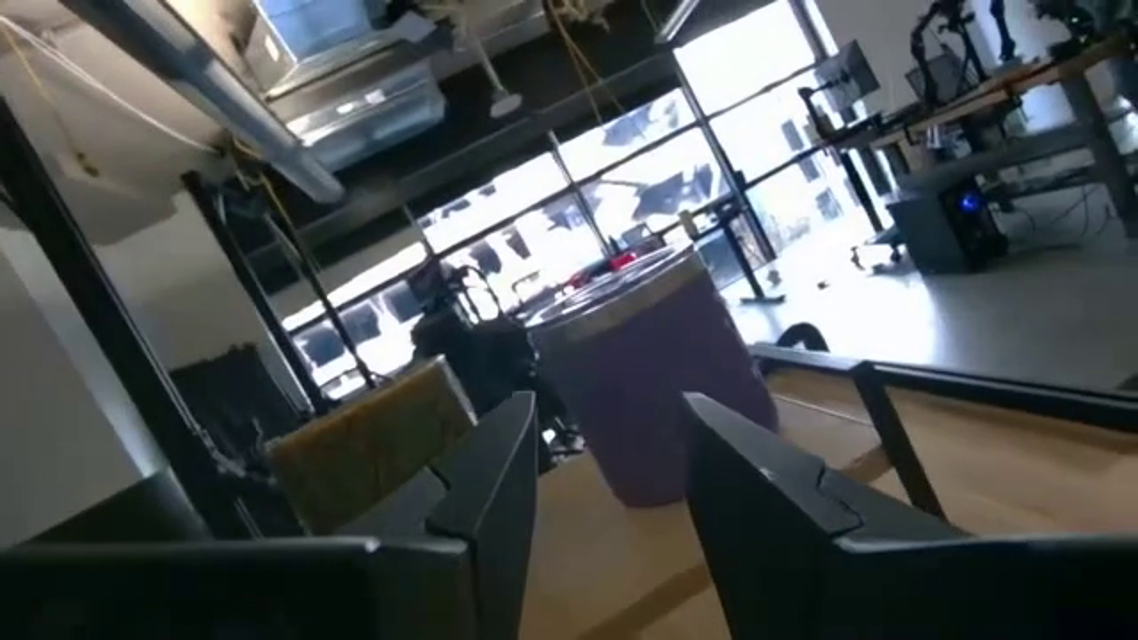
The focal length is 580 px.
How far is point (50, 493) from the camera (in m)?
2.695
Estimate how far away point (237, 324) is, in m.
3.844
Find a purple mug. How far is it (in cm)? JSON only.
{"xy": [649, 376], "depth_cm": 26.8}
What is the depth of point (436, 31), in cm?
402.0
